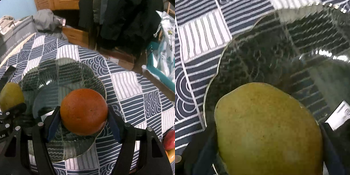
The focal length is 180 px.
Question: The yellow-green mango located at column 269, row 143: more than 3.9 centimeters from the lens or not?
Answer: yes

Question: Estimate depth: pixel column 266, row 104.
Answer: 9.5 centimeters

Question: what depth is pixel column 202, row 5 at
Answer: 24.8 centimeters

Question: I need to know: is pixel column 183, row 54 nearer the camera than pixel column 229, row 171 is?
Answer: no

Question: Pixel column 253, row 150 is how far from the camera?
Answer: 8.3 centimeters

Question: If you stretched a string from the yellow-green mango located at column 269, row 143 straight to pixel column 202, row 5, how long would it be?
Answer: 25.0 centimeters

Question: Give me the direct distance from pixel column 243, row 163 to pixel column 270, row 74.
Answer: 14.5 centimeters

